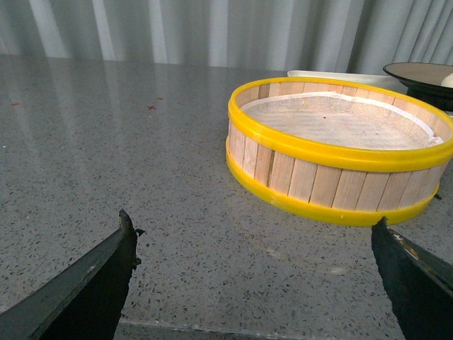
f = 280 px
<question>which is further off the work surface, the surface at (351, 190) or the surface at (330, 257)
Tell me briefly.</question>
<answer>Of the surface at (351, 190) and the surface at (330, 257), the surface at (351, 190) is higher.</answer>
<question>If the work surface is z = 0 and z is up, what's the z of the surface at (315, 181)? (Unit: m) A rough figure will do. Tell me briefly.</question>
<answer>The surface at (315, 181) is 0.04 m above the work surface.</answer>
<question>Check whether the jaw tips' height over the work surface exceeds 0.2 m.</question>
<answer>no</answer>
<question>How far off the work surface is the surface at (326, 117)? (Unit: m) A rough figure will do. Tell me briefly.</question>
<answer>Relative to the work surface, the height of the surface at (326, 117) is 0.03 m.</answer>
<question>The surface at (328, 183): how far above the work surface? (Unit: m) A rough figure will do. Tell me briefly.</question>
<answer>Relative to the work surface, the height of the surface at (328, 183) is 0.04 m.</answer>
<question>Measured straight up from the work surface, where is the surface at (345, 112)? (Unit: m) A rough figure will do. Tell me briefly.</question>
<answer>The surface at (345, 112) is 0.03 m above the work surface.</answer>
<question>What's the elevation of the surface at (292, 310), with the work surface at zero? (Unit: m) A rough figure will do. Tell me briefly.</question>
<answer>Relative to the work surface, the height of the surface at (292, 310) is 0.00 m.</answer>
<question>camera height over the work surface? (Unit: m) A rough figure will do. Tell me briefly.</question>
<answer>The lens's height over the work surface is 0.15 m.</answer>
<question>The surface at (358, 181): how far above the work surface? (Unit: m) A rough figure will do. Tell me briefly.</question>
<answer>The surface at (358, 181) is 0.04 m above the work surface.</answer>
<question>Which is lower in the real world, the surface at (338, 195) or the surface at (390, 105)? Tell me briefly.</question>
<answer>Of the surface at (338, 195) and the surface at (390, 105), the surface at (338, 195) is lower.</answer>
